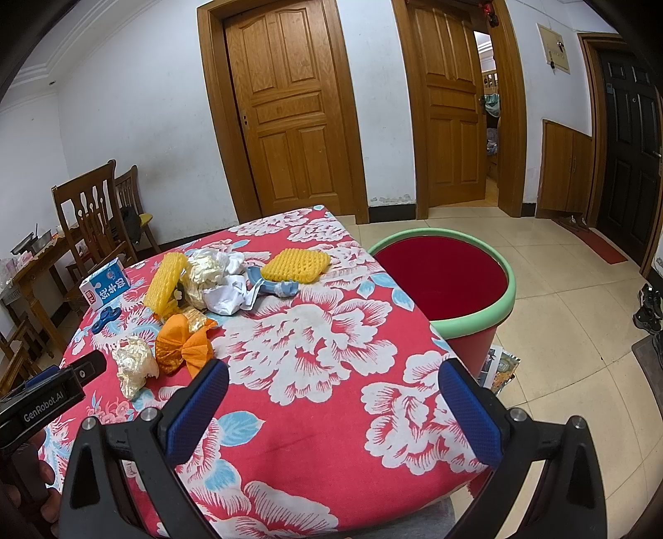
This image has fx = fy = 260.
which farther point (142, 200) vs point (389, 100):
Point (142, 200)
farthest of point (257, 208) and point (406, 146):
Point (257, 208)
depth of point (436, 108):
1.5 m
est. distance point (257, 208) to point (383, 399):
2.1 m
